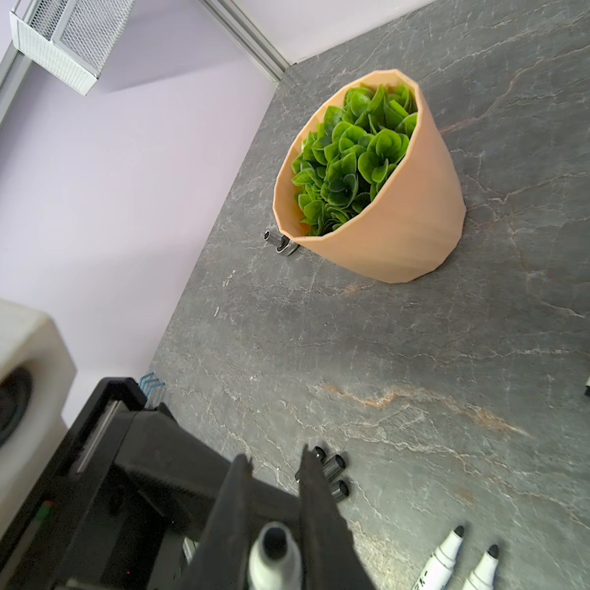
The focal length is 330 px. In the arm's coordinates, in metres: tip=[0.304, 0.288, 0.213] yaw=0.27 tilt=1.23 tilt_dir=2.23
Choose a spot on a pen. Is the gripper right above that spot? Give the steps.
Pen: at (273, 559)
Going straight down, the gripper lands at: (269, 472)
Error right in the image ≈ 0.015 m
Error up in the image ≈ -0.017 m
Image right, in the arm's axes = (cos(yaw), sin(yaw)) = (cos(0.27), sin(0.27)) = (0.964, 0.267)
Image up, in the arm's axes = (-sin(yaw), cos(yaw)) = (-0.267, 0.964)
Move = error right × image right + error up × image up = 0.015 × (0.964, 0.267) + (-0.017) × (-0.267, 0.964) = (0.019, -0.012) m
New position = tip + move = (0.304, 0.288) + (0.019, -0.012) = (0.323, 0.276) m
Distance to move = √(0.019² + (-0.012)²) = 0.022 m
Lined up (within 0.02 m)? 0.022 ≥ 0.02, so no
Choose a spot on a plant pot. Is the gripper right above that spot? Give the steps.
Plant pot: at (408, 219)
Going straight down, the gripper lands at: (269, 472)
Error right in the image ≈ 0.021 m
Error up in the image ≈ 0.151 m
Image right, in the arm's axes = (cos(yaw), sin(yaw)) = (cos(0.27), sin(0.27)) = (0.964, 0.267)
Image up, in the arm's axes = (-sin(yaw), cos(yaw)) = (-0.267, 0.964)
Move = error right × image right + error up × image up = 0.021 × (0.964, 0.267) + 0.151 × (-0.267, 0.964) = (-0.020, 0.151) m
New position = tip + move = (0.304, 0.288) + (-0.020, 0.151) = (0.284, 0.439) m
Distance to move = √((-0.020)² + 0.151²) = 0.152 m
Lined up (within 0.02 m)? 0.152 ≥ 0.02, so no
